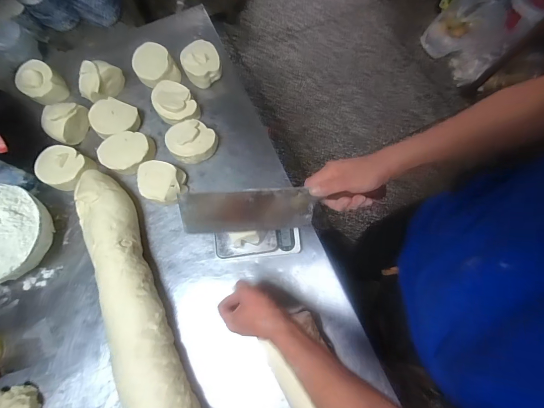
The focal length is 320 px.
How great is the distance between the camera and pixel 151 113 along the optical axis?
2.600 feet

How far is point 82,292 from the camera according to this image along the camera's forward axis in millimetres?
675

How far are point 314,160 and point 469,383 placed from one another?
1.394m

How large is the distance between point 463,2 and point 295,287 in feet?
6.545

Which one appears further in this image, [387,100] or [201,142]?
[387,100]

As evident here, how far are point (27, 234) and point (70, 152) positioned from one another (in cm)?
19.3

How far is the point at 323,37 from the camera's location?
1874 millimetres

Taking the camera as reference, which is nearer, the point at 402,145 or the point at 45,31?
the point at 402,145

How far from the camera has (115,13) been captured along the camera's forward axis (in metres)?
1.601

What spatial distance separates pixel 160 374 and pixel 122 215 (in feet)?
0.993

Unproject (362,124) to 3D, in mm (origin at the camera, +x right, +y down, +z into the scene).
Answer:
(494, -432, 1699)

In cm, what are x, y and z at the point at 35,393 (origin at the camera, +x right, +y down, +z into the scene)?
(-44.2, 35.6, 62.0)

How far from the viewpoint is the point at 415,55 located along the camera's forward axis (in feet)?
5.948

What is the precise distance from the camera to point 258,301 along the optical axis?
1.566ft

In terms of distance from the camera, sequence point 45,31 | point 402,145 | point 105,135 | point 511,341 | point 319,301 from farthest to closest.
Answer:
point 45,31 > point 105,135 > point 319,301 > point 402,145 > point 511,341

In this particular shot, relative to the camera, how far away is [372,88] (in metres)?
1.761

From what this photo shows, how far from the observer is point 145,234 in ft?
2.326

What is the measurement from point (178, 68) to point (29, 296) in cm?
60.0

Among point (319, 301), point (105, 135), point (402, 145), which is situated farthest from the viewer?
point (105, 135)

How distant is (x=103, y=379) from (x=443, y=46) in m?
2.148

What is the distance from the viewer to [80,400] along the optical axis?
0.627m

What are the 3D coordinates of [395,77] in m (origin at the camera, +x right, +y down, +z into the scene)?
(0.715, -0.730, 1.792)

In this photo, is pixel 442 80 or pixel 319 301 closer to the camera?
pixel 319 301
